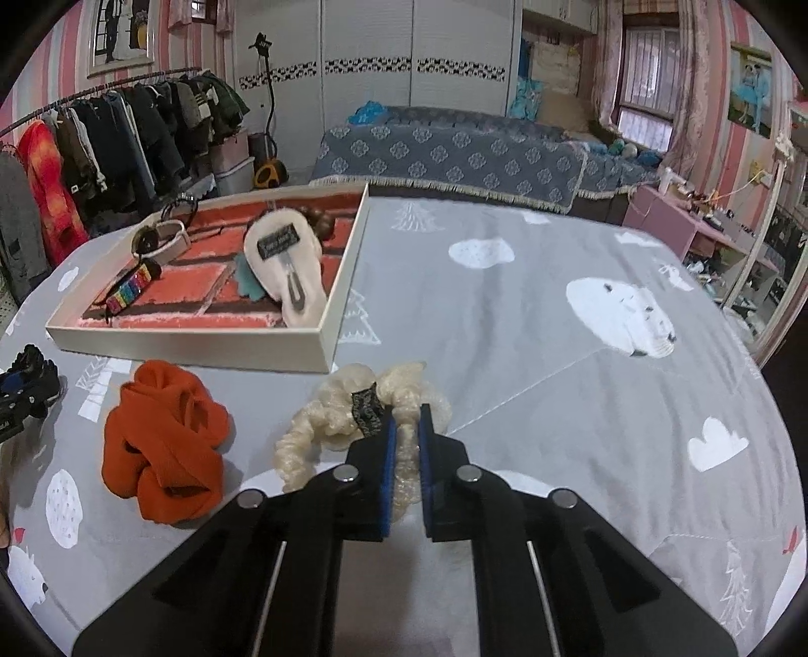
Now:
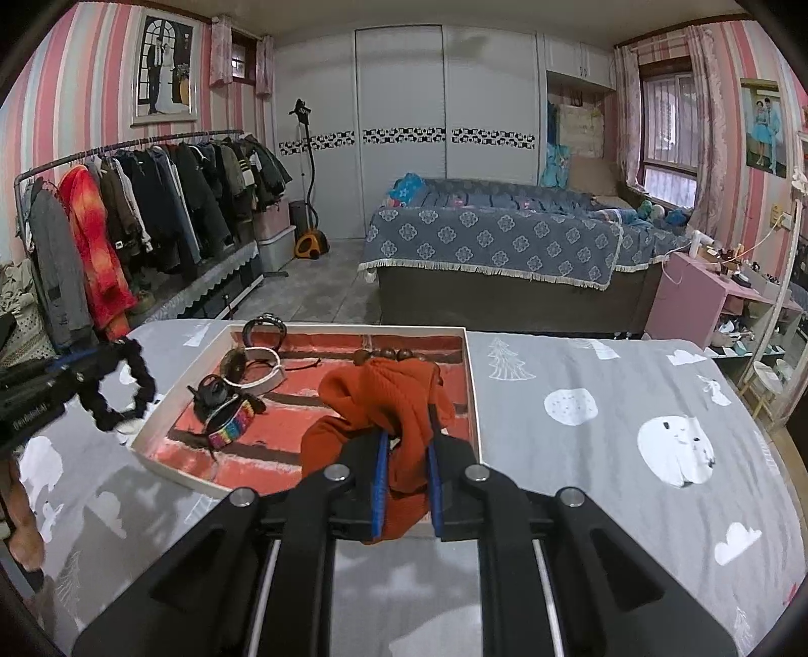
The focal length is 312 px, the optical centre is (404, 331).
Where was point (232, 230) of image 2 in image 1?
[188, 163]
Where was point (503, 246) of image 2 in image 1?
[458, 162]
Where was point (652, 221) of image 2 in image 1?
[622, 157]
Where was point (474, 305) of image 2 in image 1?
hidden
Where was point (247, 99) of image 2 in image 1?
[207, 38]
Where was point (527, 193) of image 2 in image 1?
[494, 122]
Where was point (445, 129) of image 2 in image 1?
[411, 59]
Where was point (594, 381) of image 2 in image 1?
[517, 238]
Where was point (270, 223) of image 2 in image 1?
[229, 155]
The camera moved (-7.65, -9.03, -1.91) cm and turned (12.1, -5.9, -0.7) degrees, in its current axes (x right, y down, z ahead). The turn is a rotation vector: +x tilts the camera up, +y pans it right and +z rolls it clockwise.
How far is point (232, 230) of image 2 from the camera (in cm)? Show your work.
Match in image 1: (188, 163)
Lens distortion: too large to triangulate
Depth ≈ 188.1 cm
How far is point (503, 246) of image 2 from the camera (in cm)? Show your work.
Match in image 1: (458, 162)
Lens distortion: too large to triangulate
Depth ≈ 139.1 cm
